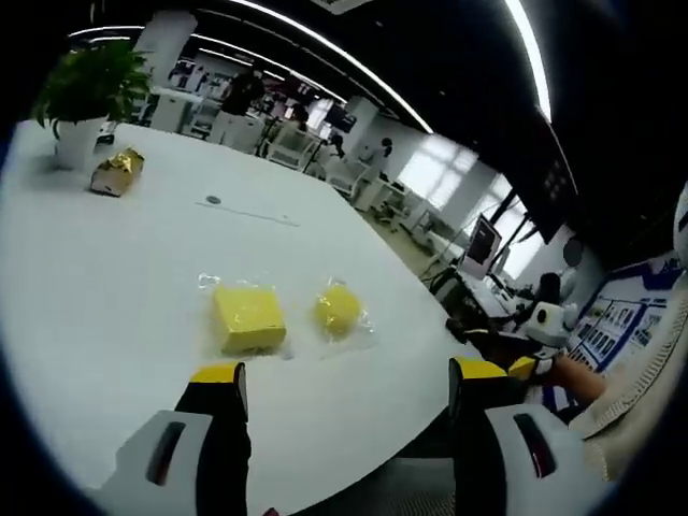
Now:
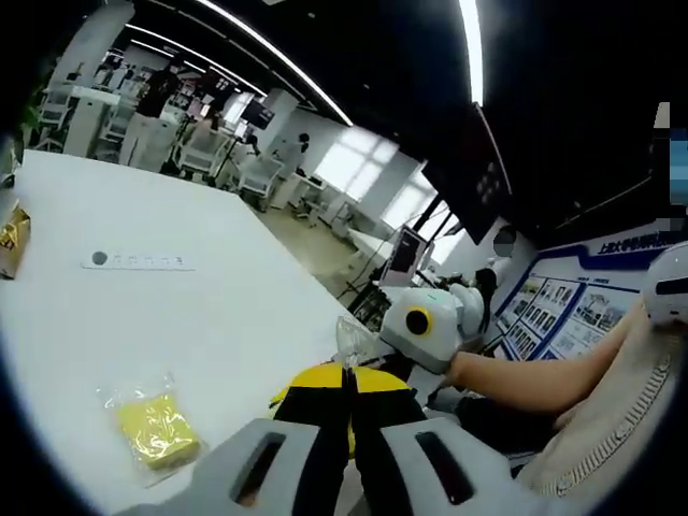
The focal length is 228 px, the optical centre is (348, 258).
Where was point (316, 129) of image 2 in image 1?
[398, 136]
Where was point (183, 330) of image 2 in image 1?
[287, 260]
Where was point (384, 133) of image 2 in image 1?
[462, 141]
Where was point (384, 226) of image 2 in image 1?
[464, 236]
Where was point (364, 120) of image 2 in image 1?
[442, 127]
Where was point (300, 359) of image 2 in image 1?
[383, 307]
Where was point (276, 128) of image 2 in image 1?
[359, 132]
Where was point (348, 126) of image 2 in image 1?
[429, 133]
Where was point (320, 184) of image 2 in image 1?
[403, 190]
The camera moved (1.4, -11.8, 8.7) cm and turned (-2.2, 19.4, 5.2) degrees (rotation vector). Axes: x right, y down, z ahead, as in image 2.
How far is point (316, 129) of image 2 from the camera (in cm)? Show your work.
Match in image 1: (398, 136)
Lens distortion: too large to triangulate
Estimated depth ≈ 572.0 cm
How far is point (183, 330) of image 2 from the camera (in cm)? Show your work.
Match in image 1: (287, 260)
Lens distortion: too large to triangulate
Estimated depth ≈ 30.5 cm
